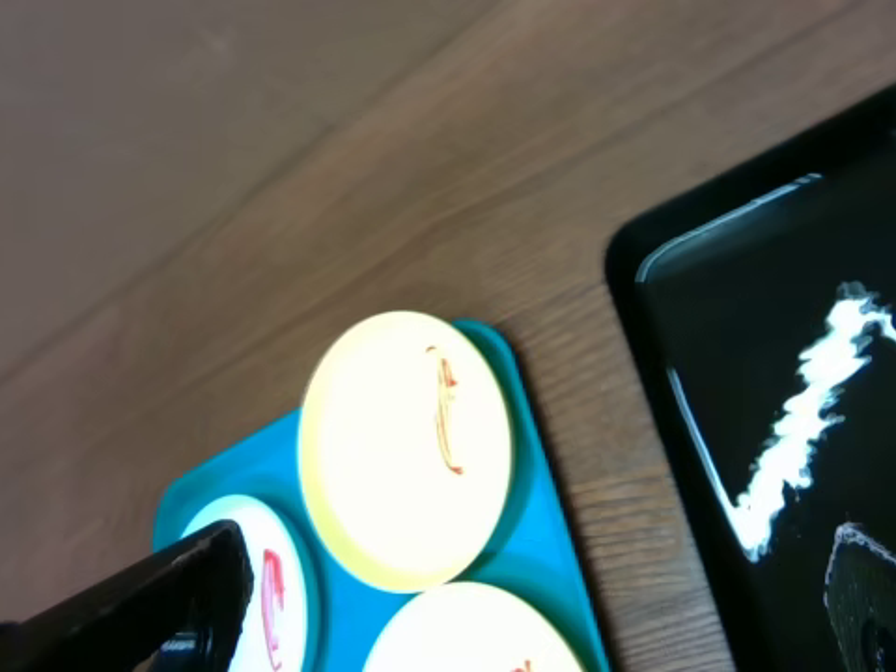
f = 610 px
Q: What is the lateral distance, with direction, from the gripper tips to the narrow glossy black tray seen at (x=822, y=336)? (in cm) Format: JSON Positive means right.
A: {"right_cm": 14.6}
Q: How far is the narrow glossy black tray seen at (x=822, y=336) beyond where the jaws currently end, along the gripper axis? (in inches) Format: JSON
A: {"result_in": 8.3}
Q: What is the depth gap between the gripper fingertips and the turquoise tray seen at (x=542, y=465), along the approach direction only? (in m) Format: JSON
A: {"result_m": 0.229}
